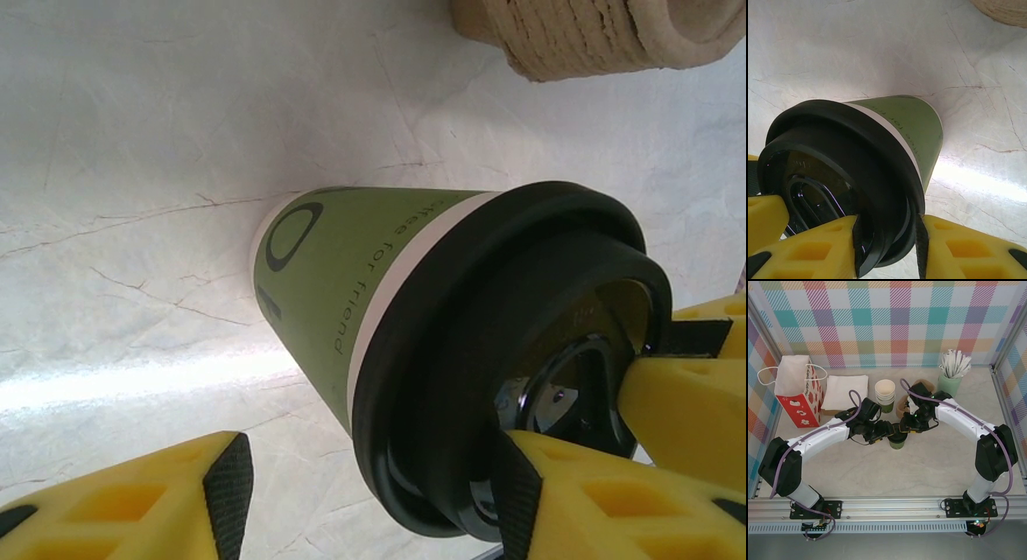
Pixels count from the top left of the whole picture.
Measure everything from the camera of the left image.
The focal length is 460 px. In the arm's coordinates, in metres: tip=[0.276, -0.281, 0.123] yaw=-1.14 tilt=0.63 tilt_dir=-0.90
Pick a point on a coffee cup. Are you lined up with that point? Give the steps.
Coffee cup: pixel (339, 281)
Going straight down, the gripper lands at: (370, 454)
Gap right in the image ≈ 0.010 m, ignoring height (the point only appears left of the landing spot because of the viewpoint)
Gap up in the image ≈ 0.029 m
Image right, in the arm's axes = (cos(yaw), sin(yaw)) = (cos(-1.14), sin(-1.14)) = (0.418, -0.909)
Image up, in the arm's axes = (-sin(yaw), cos(yaw)) = (0.909, 0.418)
Move = gap right × image right + gap up × image up = 0.010 × (0.418, -0.909) + 0.029 × (0.909, 0.418) = (0.031, 0.003) m
Target = tip + move = (0.276, -0.281) + (0.031, 0.003) = (0.307, -0.278) m
Length of the move = √(0.031² + 0.003²) = 0.031 m
Lined up (within 0.02 m)? 0.031 ≥ 0.02, so no
